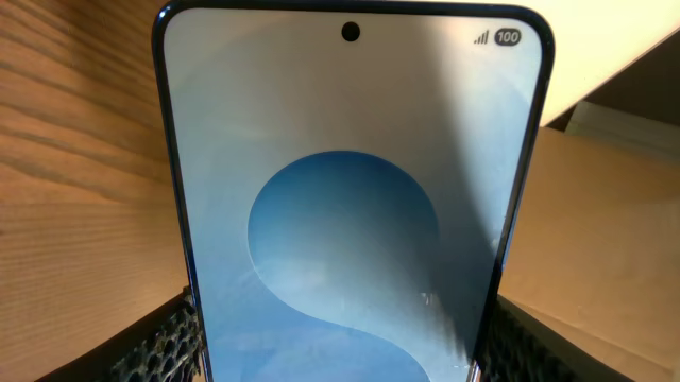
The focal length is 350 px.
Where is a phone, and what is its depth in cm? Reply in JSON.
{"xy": [353, 106], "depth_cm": 6.8}
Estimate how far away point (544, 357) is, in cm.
6.5
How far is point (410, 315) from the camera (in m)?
0.08
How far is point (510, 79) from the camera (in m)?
0.06
